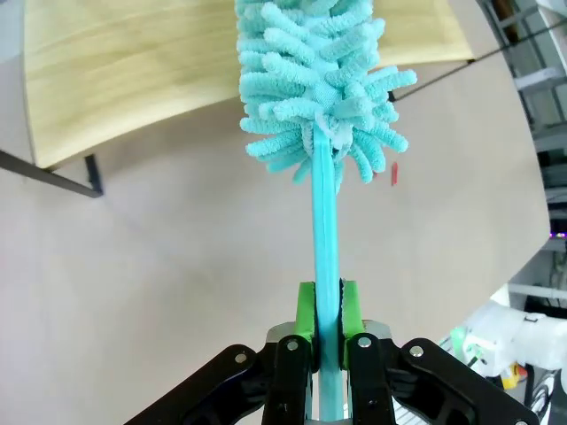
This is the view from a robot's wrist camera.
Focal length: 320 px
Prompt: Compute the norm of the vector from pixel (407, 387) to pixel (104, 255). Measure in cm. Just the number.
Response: 32.8

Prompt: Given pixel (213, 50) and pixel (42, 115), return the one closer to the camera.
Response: pixel (42, 115)

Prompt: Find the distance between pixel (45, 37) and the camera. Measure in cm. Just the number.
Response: 15.5

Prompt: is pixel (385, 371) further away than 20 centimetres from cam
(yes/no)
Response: no

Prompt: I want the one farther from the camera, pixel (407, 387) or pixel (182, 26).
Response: pixel (182, 26)

